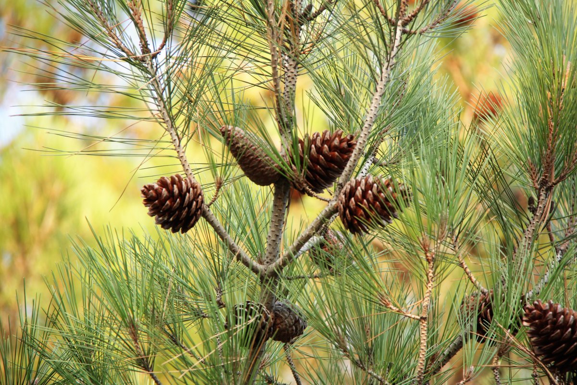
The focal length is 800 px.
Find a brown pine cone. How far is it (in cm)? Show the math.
Pixel: (370, 202)
Edge pixels: (338, 214), (407, 188)
Span in the image = √((407 − 338)² + (214 − 188)²) = 74 px
Real span ≈ 7.5 cm
Distance from the camera = focal length × real span ÷ span in the image = 800 × 7.5 ÷ 74 = 81.1 cm
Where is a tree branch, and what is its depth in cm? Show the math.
Pixel: (231, 243)
Edge pixels: (202, 206), (260, 275)
Span in the image = √((260 − 202)² + (275 − 206)²) = 90 px
Real span ≈ 10.2 cm
Distance from the camera = focal length × real span ÷ span in the image = 800 × 10.2 ÷ 90 = 90.7 cm
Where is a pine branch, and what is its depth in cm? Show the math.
Pixel: (350, 164)
Edge pixels: (277, 273), (400, 29)
Span in the image = √((400 − 277)² + (273 − 29)²) = 273 px
Real span ≈ 29.6 cm
Distance from the camera = focal length × real span ÷ span in the image = 800 × 29.6 ÷ 273 = 86.7 cm
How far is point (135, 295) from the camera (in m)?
0.913
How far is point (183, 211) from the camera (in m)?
0.876
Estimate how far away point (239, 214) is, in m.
1.104
